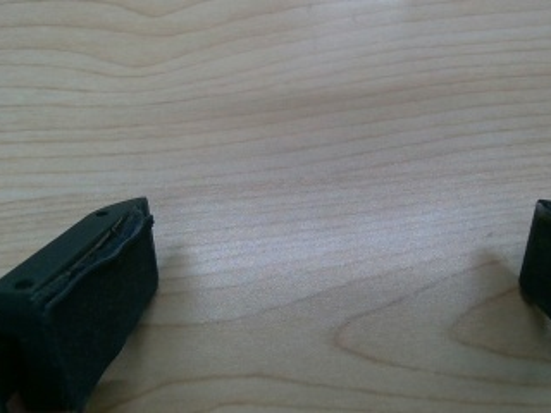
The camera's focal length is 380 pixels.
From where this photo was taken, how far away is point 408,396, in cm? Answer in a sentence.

Relative to the camera, point 408,396 sits at a depth of 8.6 cm.

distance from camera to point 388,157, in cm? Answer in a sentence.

The depth of point 388,157 is 11.2 cm.

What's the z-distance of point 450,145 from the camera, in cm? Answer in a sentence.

In this image, the depth of point 450,145 is roughly 11.2 cm.

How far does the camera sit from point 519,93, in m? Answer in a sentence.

Seen from the camera, point 519,93 lies at a depth of 0.118 m.

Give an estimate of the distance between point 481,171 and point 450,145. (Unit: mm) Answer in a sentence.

Point 481,171 and point 450,145 are 12 mm apart.

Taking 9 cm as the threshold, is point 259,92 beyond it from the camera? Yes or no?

Yes.

